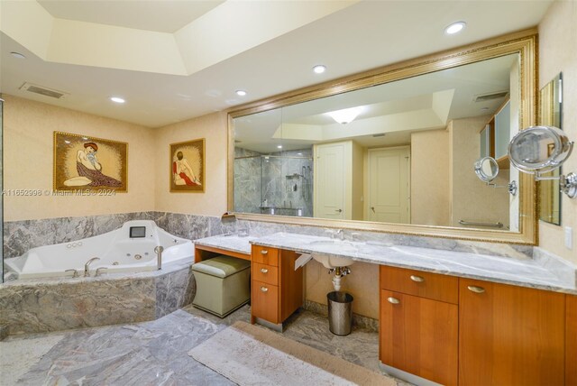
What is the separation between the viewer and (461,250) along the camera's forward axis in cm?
181

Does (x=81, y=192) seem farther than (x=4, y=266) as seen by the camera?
Yes

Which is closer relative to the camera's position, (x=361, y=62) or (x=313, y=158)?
(x=361, y=62)

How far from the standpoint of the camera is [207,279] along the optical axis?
2561 mm

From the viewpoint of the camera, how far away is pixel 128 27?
2.04m

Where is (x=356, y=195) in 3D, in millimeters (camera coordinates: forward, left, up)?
(2344, -710, -24)

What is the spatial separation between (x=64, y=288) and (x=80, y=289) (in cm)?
13

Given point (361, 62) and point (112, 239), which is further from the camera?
point (112, 239)

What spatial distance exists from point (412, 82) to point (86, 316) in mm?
3868

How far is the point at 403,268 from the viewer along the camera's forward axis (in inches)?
62.1

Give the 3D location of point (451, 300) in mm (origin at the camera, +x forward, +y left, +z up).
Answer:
(1437, -1040, -689)

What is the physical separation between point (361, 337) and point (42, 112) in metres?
4.69

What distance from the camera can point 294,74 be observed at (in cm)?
225

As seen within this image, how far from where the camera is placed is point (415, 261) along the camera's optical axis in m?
1.58

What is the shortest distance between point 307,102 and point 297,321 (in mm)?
2434

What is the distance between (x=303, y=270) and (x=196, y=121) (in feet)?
9.18

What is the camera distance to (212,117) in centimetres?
339

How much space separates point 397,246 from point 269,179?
5.96 ft

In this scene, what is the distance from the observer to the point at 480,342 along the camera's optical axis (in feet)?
4.43

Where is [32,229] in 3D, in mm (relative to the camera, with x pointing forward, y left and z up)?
(2857, 3250, -464)

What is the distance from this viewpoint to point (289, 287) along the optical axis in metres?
2.37

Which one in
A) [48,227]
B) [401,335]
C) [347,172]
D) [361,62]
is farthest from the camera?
[48,227]

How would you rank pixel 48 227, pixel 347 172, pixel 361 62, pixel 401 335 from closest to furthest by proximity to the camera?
pixel 401 335, pixel 361 62, pixel 347 172, pixel 48 227
